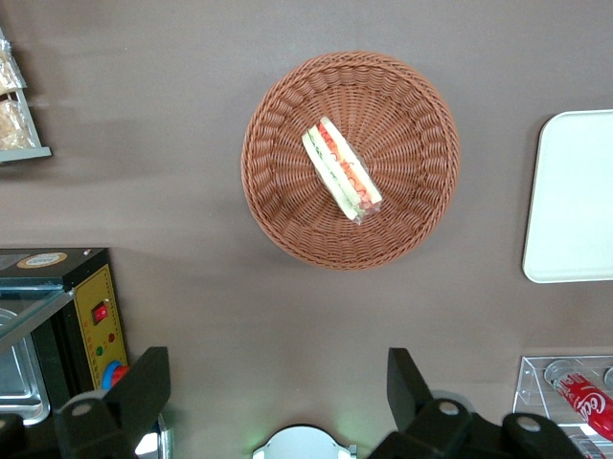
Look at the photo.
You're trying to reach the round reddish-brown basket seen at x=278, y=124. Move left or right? left
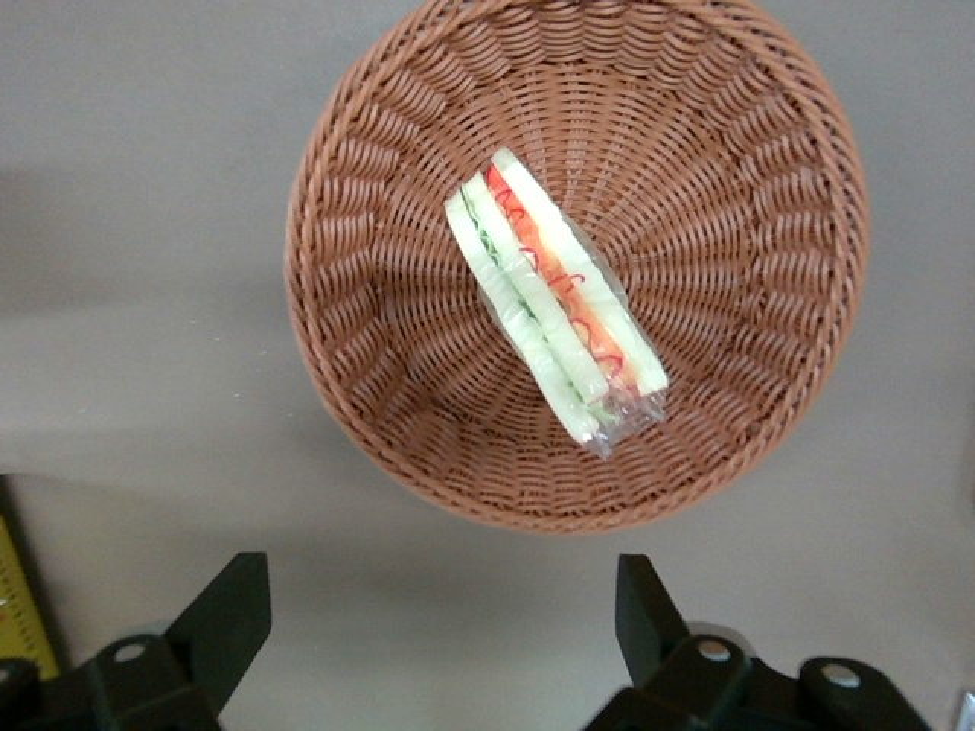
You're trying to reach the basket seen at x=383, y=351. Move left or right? left
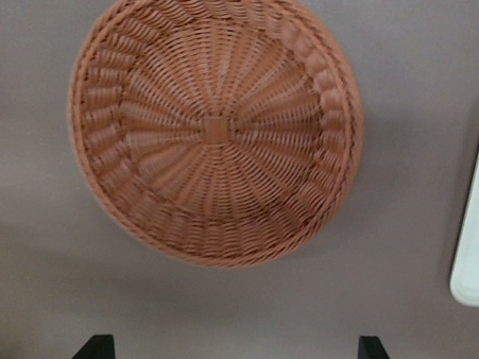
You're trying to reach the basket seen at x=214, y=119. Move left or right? left
